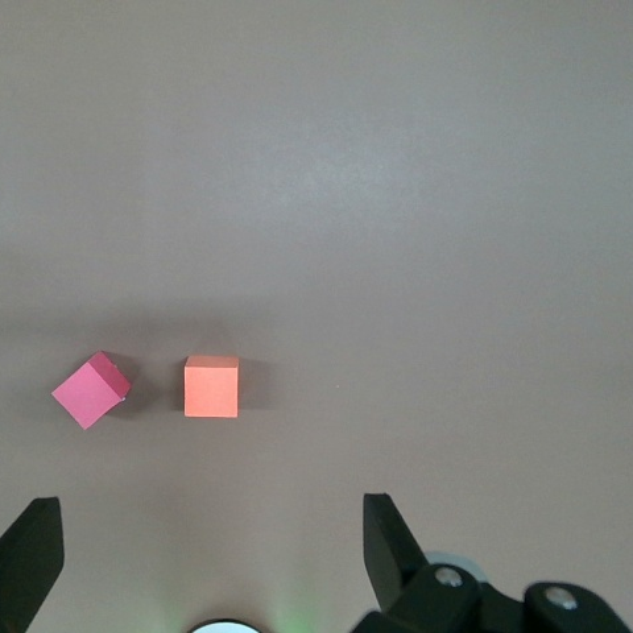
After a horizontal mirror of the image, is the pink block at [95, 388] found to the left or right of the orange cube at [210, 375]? right
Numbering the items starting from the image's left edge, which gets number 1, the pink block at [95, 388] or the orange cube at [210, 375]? the pink block
